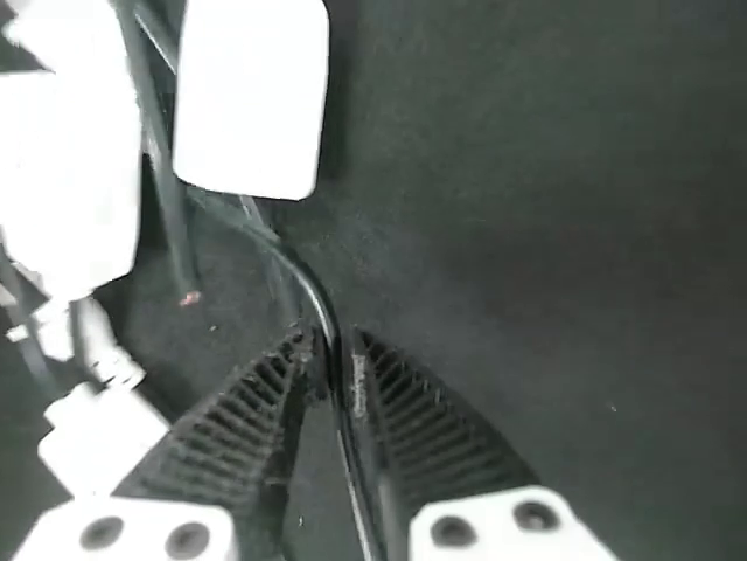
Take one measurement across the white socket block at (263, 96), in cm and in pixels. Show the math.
Physical size ≈ 3.8 cm
Edges: (177, 89), (324, 101)
Size in pixels = sqrt((324 - 177)^2 + (101 - 89)^2) = 147 px
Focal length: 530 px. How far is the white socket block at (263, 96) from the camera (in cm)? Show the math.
Distance = focal length * physical size / size in pixels = 530 * 3.8 / 147 = 13.7 cm
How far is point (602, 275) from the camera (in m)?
0.153
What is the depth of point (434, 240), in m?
0.152
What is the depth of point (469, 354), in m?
0.163
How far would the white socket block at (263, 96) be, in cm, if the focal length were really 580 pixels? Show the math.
Distance = focal length * physical size / size in pixels = 580 * 3.8 / 147 = 15.0 cm
